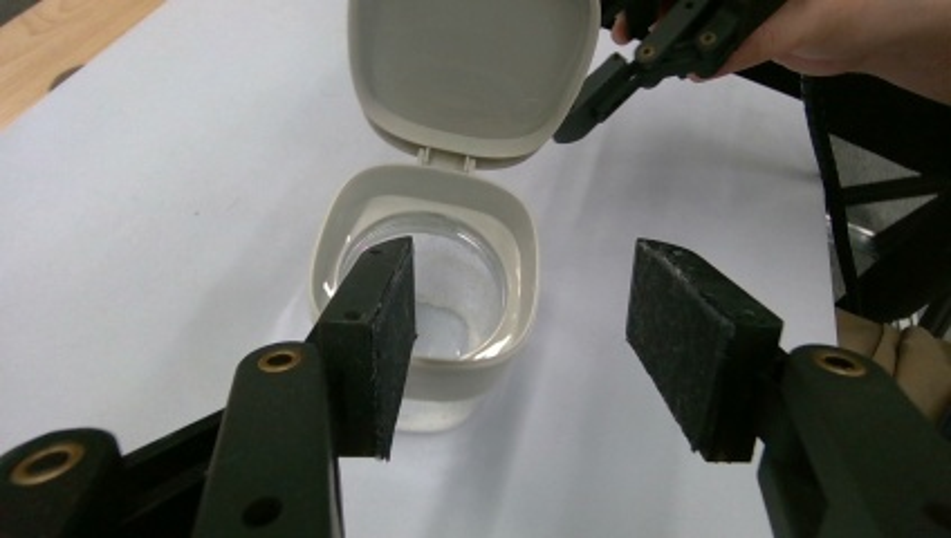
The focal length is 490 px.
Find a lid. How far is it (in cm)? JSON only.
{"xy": [469, 66], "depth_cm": 15.9}
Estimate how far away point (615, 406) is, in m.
0.25
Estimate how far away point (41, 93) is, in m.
0.30
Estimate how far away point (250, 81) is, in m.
0.32
